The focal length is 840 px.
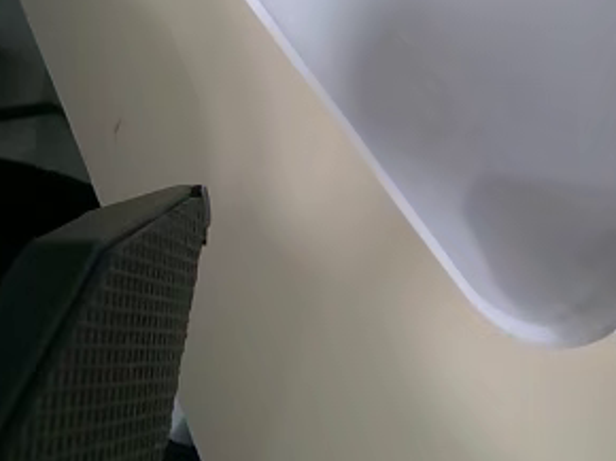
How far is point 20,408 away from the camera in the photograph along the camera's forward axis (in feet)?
0.206

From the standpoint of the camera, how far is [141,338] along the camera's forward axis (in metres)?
0.082

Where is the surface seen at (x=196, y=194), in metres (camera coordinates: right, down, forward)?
(-0.013, -0.004, 0.103)

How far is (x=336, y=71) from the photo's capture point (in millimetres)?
128

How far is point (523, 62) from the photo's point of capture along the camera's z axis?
0.103 m

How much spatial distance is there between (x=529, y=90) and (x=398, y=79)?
0.88 inches

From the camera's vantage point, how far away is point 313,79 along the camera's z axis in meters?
0.132

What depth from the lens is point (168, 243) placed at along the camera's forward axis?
0.091 m

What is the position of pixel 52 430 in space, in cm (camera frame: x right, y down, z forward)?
(-1.8, 1.4, 6.6)

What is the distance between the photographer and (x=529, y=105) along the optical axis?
4.02 inches

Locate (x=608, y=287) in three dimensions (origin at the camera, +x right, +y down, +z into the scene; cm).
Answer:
(3.4, 0.7, 9.4)

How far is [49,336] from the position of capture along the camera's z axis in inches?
2.67

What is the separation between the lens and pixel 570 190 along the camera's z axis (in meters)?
0.097
